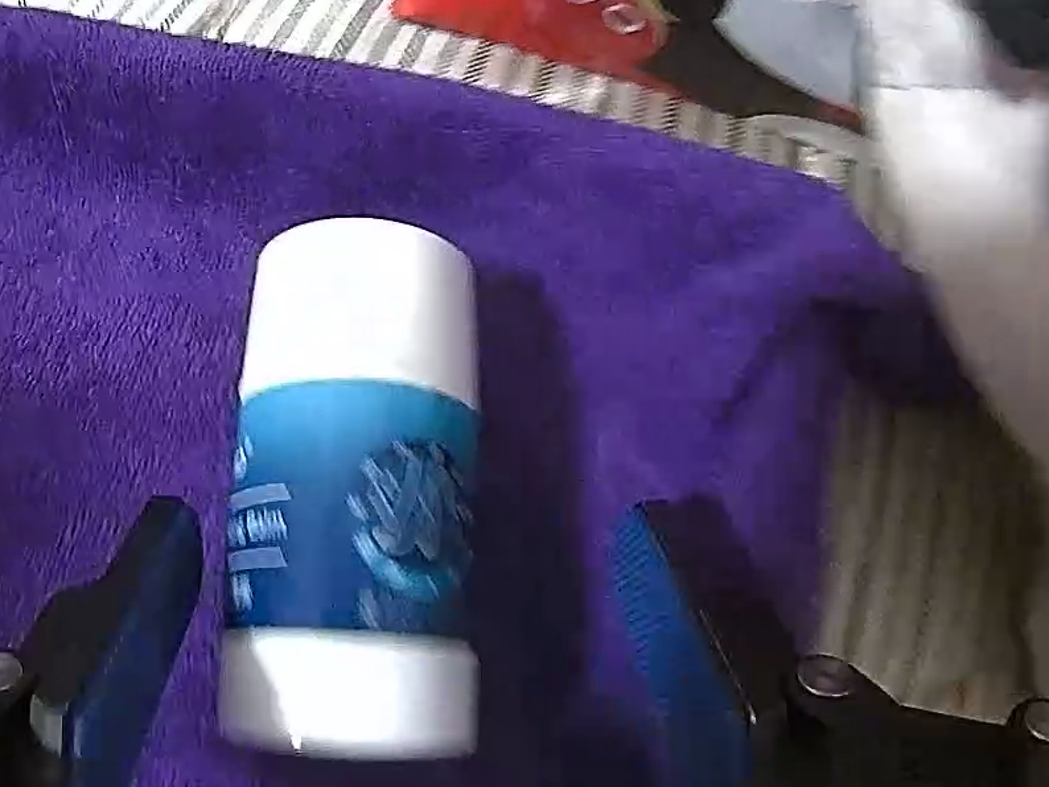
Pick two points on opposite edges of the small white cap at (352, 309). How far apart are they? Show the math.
Actual size ≈ 3.3 cm
Endpoints: (251, 306), (474, 314)
Size in the image = √((474 − 251)² + (314 − 306)²) = 223 px
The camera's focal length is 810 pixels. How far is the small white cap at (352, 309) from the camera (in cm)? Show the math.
Depth = focal length × actual size / size in the image = 810 × 3.3 / 223 = 12.0 cm
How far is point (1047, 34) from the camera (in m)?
0.061
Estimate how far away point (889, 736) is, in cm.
6.2
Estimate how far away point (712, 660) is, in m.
0.076
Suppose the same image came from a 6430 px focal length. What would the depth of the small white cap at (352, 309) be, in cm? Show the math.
Depth = focal length × actual size / size in the image = 6430 × 3.3 / 223 = 95.2 cm
